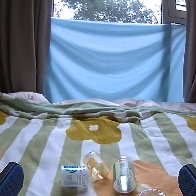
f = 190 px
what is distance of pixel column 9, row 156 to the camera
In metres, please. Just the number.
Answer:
0.576
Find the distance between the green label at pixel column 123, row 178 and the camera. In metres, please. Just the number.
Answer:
0.444
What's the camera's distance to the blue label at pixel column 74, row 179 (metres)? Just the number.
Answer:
0.456
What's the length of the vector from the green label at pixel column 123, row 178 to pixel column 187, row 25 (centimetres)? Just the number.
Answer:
121.4
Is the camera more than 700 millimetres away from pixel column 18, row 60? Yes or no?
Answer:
yes
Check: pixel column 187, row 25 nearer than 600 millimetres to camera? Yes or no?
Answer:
no
